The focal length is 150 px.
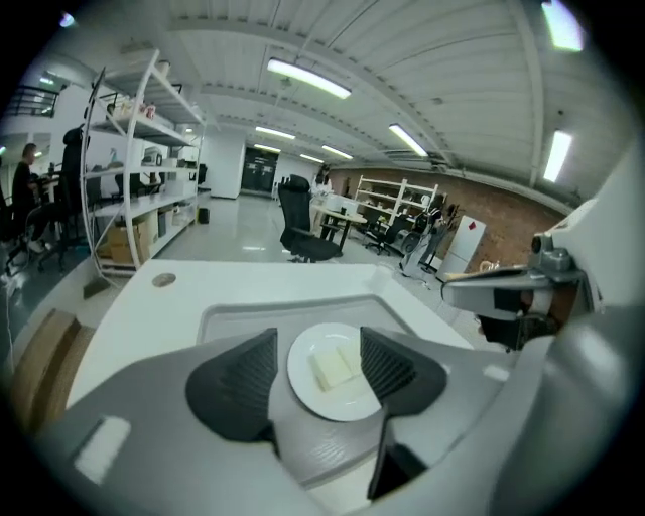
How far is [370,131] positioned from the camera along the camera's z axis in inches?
111.41

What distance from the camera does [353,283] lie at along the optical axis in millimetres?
413

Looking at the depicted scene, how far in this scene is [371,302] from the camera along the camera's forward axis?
328mm

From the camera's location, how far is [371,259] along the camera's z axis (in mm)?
2721

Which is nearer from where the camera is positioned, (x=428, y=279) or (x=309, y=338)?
(x=309, y=338)

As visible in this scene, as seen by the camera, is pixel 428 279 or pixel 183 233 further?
pixel 428 279

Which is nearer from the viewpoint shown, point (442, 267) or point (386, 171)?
point (442, 267)

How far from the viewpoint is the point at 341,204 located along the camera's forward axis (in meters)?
2.04

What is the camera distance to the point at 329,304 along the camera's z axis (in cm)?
29.1

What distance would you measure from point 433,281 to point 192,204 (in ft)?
14.39

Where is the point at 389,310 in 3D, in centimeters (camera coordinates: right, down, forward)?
(15.0, 11.8, 29.8)

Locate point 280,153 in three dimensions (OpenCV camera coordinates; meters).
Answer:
(-1.312, -3.486, 4.523)

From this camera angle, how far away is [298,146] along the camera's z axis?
4.43 metres

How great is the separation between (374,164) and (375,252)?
3206 millimetres

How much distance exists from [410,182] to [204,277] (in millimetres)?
4774

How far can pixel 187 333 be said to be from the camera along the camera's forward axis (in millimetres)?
168

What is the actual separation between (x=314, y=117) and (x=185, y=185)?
2.79 metres

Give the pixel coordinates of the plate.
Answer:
[343,398]
